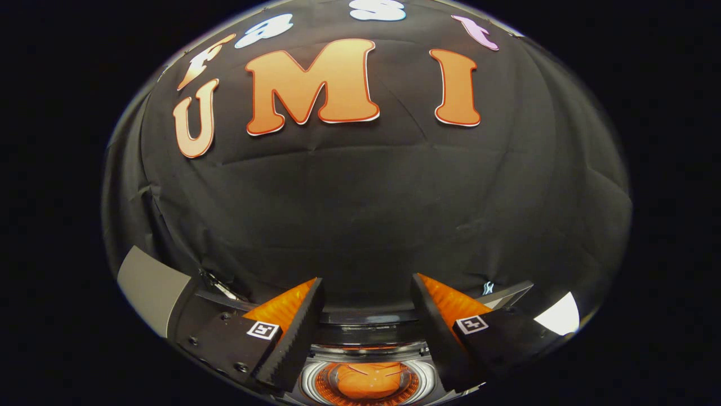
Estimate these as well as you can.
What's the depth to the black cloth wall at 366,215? I'd say 58.9 cm.
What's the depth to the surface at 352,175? I'd say 52.4 cm.
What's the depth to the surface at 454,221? I'd say 63.8 cm.
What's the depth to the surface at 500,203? I'd say 61.9 cm.
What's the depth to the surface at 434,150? I'd say 50.4 cm.
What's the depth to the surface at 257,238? I'd say 60.2 cm.
